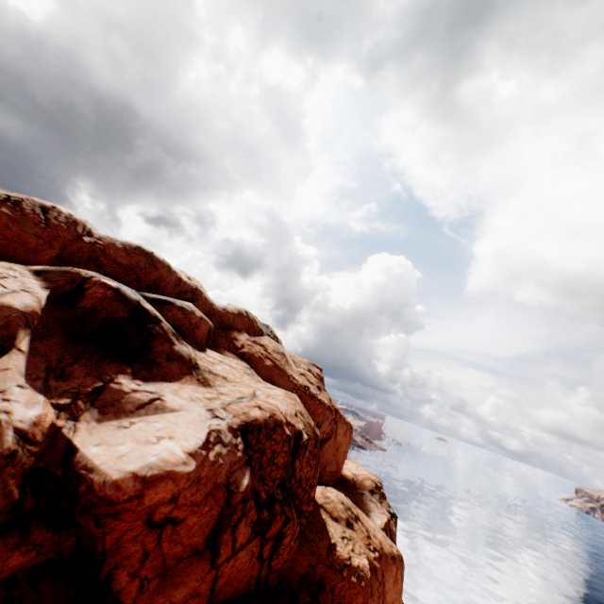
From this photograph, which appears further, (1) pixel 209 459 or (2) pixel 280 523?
(2) pixel 280 523

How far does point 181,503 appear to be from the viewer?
477 inches

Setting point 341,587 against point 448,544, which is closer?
point 341,587

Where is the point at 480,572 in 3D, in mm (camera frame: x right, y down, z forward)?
(35642, 53887, 60188)

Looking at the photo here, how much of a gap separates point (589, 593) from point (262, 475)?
99.4 meters

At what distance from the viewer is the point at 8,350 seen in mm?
13188

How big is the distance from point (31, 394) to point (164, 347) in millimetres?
7615

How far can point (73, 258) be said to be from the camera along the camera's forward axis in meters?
22.3

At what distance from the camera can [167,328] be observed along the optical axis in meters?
20.9

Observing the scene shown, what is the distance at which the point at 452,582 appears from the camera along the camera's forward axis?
174 feet

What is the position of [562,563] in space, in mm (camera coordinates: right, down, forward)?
(68122, 68616, 79125)

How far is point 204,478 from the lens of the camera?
42.7ft

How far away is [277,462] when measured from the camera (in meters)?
16.9

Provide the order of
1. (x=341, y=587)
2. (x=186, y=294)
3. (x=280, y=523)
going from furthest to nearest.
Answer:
(x=186, y=294), (x=341, y=587), (x=280, y=523)

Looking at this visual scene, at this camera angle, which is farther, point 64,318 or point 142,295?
point 142,295

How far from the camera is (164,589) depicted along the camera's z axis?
1162 centimetres

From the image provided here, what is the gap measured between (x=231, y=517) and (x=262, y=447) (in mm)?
3614

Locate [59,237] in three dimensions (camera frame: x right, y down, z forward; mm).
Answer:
(-17597, -4699, 21953)

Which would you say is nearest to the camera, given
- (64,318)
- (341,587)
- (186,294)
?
(64,318)

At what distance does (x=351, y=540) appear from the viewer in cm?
2188

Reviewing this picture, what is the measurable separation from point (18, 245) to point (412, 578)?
69.5 meters

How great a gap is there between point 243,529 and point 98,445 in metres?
7.57

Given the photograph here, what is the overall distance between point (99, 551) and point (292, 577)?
39.1 ft
